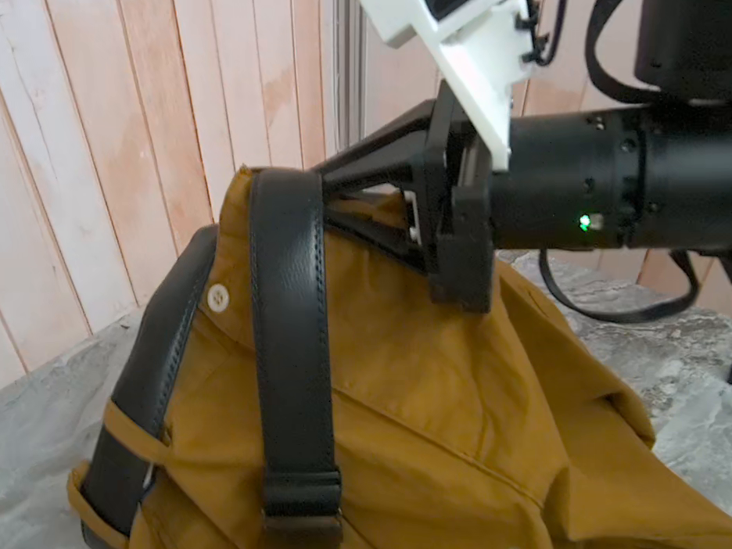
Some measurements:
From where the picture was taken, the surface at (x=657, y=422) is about 495 mm away.
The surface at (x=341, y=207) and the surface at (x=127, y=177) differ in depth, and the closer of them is the surface at (x=341, y=207).
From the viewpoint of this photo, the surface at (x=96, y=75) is 500 mm away.
